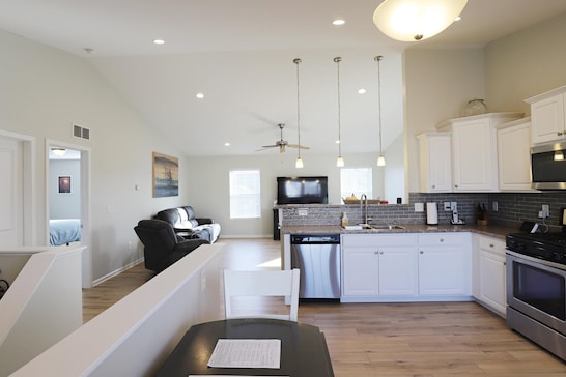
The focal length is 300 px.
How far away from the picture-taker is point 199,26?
10.7 ft

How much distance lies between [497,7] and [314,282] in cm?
345

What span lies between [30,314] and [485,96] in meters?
5.46

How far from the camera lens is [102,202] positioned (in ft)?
15.2

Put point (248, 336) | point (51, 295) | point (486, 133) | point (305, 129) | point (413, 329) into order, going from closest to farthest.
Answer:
point (248, 336)
point (51, 295)
point (413, 329)
point (486, 133)
point (305, 129)

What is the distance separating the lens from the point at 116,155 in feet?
16.6

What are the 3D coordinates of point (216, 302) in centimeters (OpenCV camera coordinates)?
(-52, 89, 236)

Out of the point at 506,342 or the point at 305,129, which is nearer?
the point at 506,342

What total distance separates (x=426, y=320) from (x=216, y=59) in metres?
4.30

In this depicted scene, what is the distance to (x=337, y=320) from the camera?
3250mm

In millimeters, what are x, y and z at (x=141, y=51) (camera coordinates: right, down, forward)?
(-1883, -1824, 3946)

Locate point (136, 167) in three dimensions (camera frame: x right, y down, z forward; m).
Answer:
(-2.82, -0.41, 5.73)

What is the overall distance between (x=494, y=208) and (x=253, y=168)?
6262 mm

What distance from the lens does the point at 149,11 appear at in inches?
114

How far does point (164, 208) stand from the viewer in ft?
23.2

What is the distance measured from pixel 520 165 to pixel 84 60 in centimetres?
569

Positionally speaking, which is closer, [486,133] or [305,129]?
[486,133]

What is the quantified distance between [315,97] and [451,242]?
348cm

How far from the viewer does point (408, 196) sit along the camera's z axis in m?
4.21

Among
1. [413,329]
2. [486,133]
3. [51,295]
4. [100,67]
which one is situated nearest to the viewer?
[51,295]

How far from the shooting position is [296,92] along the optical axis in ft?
18.1

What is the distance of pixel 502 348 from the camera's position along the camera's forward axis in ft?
8.83
